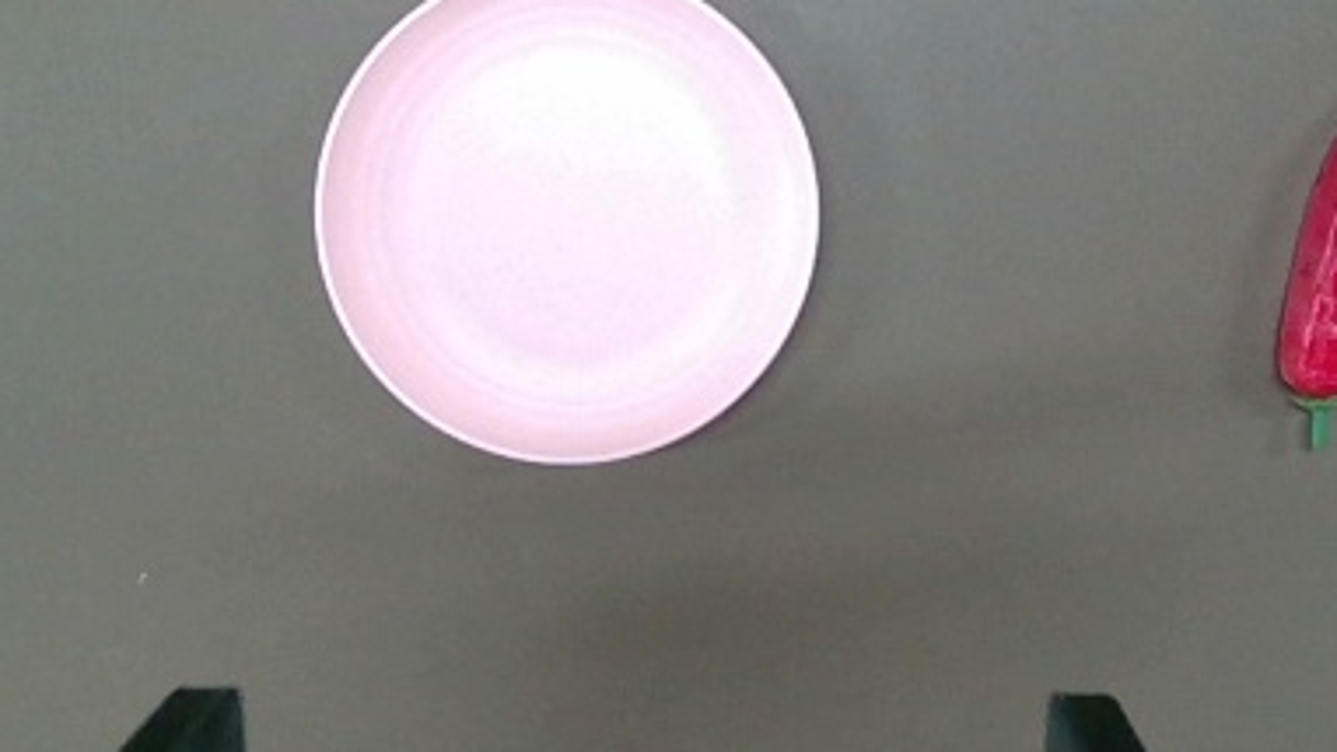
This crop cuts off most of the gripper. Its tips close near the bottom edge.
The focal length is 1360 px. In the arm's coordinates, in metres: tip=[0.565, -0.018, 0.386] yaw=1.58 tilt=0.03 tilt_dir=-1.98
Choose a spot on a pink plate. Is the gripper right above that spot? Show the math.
Pink plate: pixel (565, 204)
Going straight down, the gripper lands at: (736, 292)
Gap right in the picture ≈ -0.069 m
Gap up in the picture ≈ 0.036 m
Picture right, in the arm's axes = (cos(yaw), sin(yaw)) = (cos(1.58), sin(1.58)) = (-0.009, 1.000)
Picture up, in the arm's axes = (-sin(yaw), cos(yaw)) = (-1.000, -0.009)
Move = gap right × picture right + gap up × picture up = -0.069 × (-0.009, 1.000) + 0.036 × (-1.000, -0.009) = (-0.035, -0.069) m
Goal = tip + move = (0.565, -0.018) + (-0.035, -0.069) = (0.530, -0.087) m
Distance to move = √((-0.035)² + (-0.069)²) = 0.077 m
Lined up (within 0.02 m)? 0.077 ≥ 0.02, so no
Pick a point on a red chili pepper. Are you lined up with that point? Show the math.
Red chili pepper: pixel (1328, 299)
Going straight down, the gripper lands at: (736, 292)
Gap right in the picture ≈ 0.235 m
Gap up in the picture ≈ -0.007 m
Picture right, in the arm's axes = (cos(yaw), sin(yaw)) = (cos(1.58), sin(1.58)) = (-0.009, 1.000)
Picture up, in the arm's axes = (-sin(yaw), cos(yaw)) = (-1.000, -0.009)
Move = gap right × picture right + gap up × picture up = 0.235 × (-0.009, 1.000) + (-0.007) × (-1.000, -0.009) = (0.005, 0.235) m
Goal = tip + move = (0.565, -0.018) + (0.005, 0.235) = (0.570, 0.217) m
Distance to move = √(0.005² + 0.235²) = 0.235 m
Lined up (within 0.02 m)? 0.235 ≥ 0.02, so no
